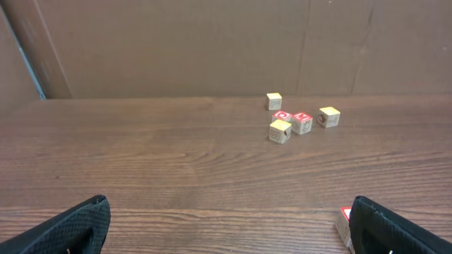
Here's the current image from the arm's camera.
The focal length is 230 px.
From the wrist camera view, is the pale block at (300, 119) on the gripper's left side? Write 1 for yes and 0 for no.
0
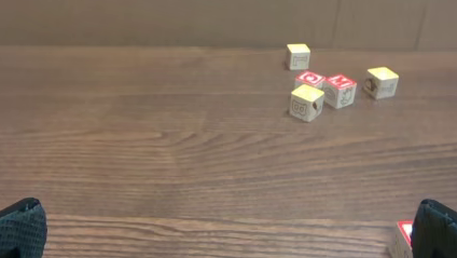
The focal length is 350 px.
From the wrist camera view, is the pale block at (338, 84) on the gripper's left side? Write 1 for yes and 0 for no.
0
